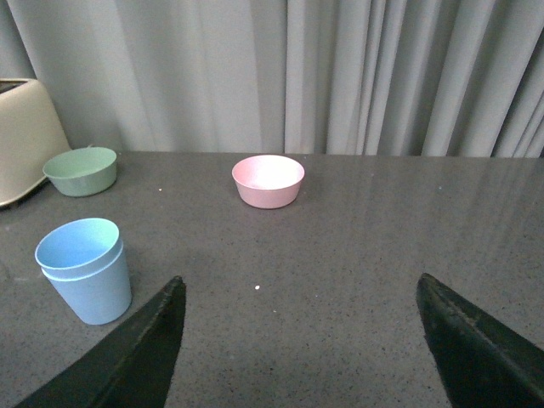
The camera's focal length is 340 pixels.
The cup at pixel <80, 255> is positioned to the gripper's left.
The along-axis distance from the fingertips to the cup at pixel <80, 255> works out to 219 millimetres.
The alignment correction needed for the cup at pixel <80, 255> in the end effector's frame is 221 millimetres to the left and 162 millimetres down.
